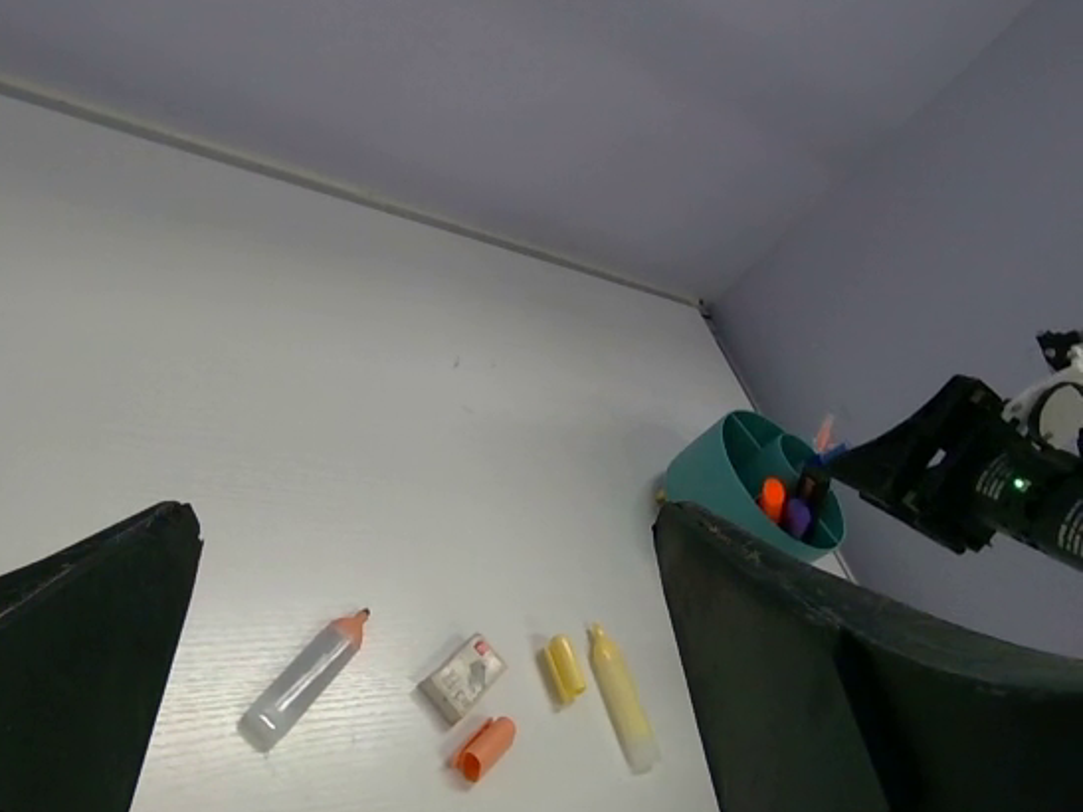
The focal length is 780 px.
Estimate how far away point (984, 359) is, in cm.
80.3
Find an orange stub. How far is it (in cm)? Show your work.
Position in the image: (492, 741)
Opposite edges: (461, 772), (512, 722)
Apparent span = sqrt((512 - 461)^2 + (772 - 722)^2) = 71 px
Real span ≈ 4.3 cm
Distance from the camera = focal length * real span / apparent span = 780 * 4.3 / 71 = 47.2 cm
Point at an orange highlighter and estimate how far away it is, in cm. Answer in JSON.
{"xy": [773, 498], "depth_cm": 65.0}
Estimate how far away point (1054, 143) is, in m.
0.775
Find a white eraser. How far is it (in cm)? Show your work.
Position in the image: (460, 682)
Opposite edges: (448, 660), (480, 695)
Apparent span = sqrt((480 - 448)^2 + (695 - 660)^2) = 47 px
Real span ≈ 2.9 cm
Distance from the camera = focal length * real span / apparent span = 780 * 2.9 / 47 = 48.1 cm
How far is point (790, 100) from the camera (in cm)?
83.0
